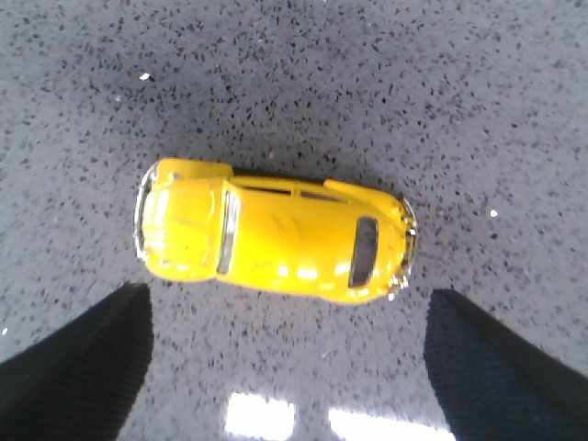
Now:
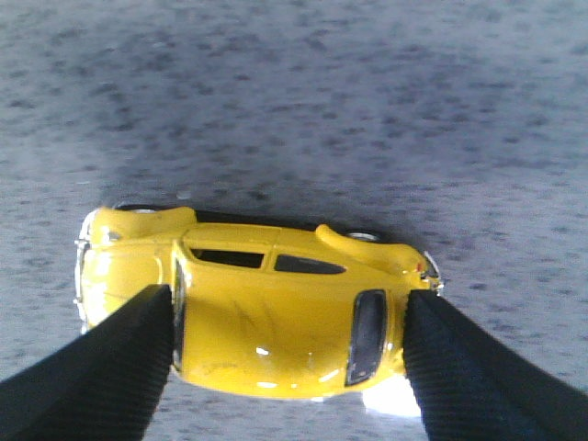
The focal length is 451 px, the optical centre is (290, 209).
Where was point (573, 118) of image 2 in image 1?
[569, 115]
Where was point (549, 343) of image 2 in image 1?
[550, 285]
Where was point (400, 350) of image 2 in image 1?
moved
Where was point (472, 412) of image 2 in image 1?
on the gripper
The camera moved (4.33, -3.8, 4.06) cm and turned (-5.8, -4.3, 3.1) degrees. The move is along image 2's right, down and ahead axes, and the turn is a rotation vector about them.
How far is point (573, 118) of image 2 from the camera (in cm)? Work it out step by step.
Same point in image 1: (569, 115)
Lens distortion: small
With the camera's turn undone = (569, 115) rotated by (5.8, 4.3, -3.1) degrees = (620, 42)
Shift in y = 42 − 118 = -76 px
Pixels from centre = 42 − 209 = -167 px
Depth = (focal length × move down − pixels from centre × move ahead) / shift = (451 × (-3.8) − (-167) × 4.06) / (-76) = (-1713.8 − (-678.02)) / (-76) = -1035.78 / (-76) = 13.6 cm
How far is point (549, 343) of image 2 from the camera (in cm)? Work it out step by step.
Same point in image 1: (550, 285)
Lens distortion: small
With the camera's turn undone = (550, 285) rotated by (5.8, 4.3, -3.1) degrees = (597, 226)
Shift in y = 226 − 343 = -117 px
Pixels from centre = 226 − 209 = 17 px
Depth = (focal length × move down − pixels from centre × move ahead) / shift = (451 × (-3.8) − 17 × 4.06) / (-117) = (-1713.8 − 69.02) / (-117) = -1782.82 / (-117) = 15.2 cm
